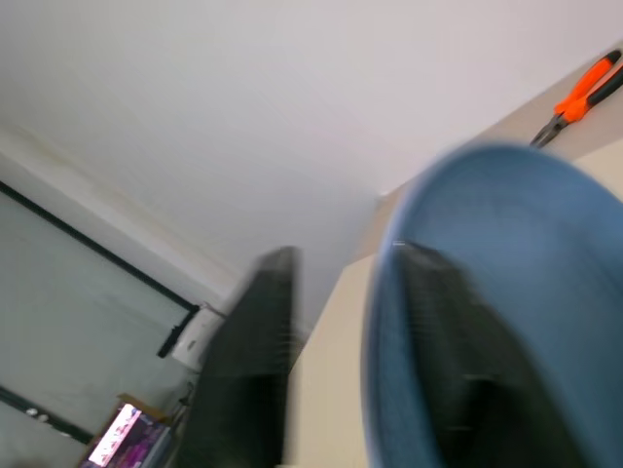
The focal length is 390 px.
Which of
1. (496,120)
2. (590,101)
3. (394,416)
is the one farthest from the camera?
(496,120)

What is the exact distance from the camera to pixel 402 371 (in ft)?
0.28

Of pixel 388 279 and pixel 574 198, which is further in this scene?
pixel 574 198

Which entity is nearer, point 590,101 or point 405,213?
point 405,213

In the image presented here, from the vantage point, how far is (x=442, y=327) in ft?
0.22

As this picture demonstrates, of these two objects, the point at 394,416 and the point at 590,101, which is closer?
the point at 394,416

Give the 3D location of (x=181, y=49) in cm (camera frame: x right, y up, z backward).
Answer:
(-26.9, 39.8, -82.2)

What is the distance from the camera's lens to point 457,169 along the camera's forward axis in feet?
0.46

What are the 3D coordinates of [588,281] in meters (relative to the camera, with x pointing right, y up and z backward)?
(0.116, -0.020, -0.156)

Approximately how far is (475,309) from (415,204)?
0.06 metres

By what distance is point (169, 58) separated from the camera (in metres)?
0.85

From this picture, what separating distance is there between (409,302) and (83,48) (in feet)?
3.62

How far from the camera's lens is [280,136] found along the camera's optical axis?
35.26 inches

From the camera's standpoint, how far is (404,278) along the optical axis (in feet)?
0.28

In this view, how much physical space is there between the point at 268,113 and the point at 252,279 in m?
0.83

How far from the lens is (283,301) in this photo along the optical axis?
7.4 centimetres

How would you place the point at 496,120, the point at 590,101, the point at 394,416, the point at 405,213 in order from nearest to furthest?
1. the point at 394,416
2. the point at 405,213
3. the point at 590,101
4. the point at 496,120

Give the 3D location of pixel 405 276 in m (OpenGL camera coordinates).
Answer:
(0.022, -0.009, -0.084)

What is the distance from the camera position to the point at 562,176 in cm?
15.8

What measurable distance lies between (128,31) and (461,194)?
927mm

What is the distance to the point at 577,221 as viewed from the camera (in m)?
0.16

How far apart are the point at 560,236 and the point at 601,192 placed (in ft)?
0.09

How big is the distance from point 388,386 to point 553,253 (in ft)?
0.36
